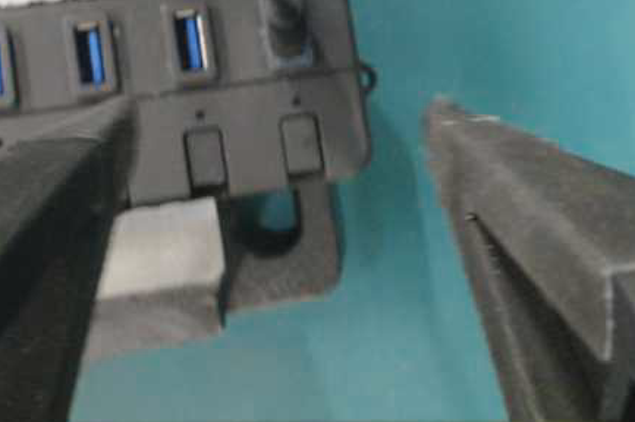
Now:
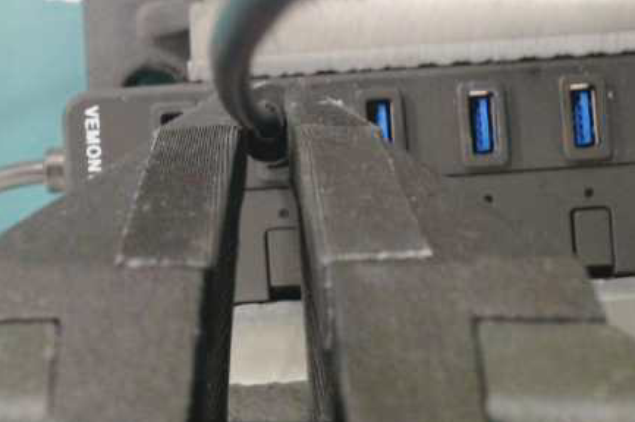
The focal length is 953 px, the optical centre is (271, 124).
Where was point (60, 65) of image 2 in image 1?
out of view
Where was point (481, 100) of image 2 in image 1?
out of view
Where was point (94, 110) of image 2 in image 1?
out of view
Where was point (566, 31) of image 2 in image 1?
out of view
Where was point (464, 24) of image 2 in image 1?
out of view
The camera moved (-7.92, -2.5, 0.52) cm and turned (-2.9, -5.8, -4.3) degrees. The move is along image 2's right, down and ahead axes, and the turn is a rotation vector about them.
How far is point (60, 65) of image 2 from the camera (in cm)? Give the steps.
Same point in image 1: out of view, so can't triangulate
Depth ~ 25.2 cm
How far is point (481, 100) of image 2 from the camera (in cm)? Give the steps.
Same point in image 1: out of view, so can't triangulate
Depth ~ 19.4 cm
